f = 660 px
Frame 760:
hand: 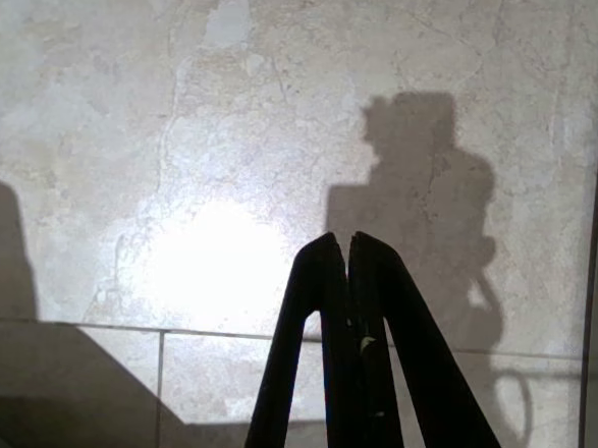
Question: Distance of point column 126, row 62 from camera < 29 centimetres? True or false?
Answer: false

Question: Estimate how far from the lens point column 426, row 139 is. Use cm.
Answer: ~54.1 centimetres

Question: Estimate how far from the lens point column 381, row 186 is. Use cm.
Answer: ~54.2 centimetres

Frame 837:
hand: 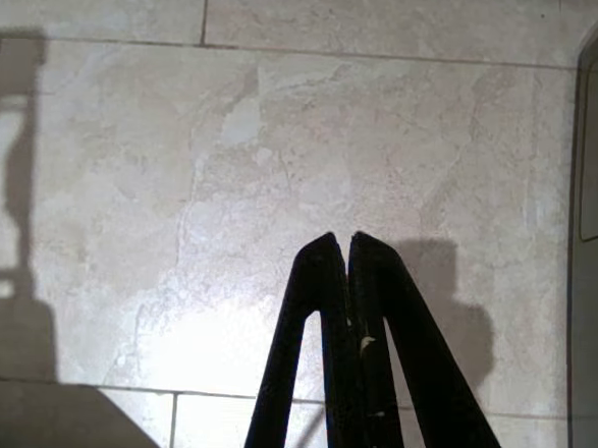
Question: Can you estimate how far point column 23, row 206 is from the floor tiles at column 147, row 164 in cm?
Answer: ~12.2 centimetres

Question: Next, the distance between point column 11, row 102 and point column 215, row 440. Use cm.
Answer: ~37.0 centimetres

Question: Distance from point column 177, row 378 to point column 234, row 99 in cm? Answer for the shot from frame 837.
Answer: ~26.4 centimetres

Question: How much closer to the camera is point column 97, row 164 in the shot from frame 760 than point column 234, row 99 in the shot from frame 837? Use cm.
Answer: 8.6 centimetres

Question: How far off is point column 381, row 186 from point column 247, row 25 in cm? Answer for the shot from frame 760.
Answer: ~16.8 centimetres

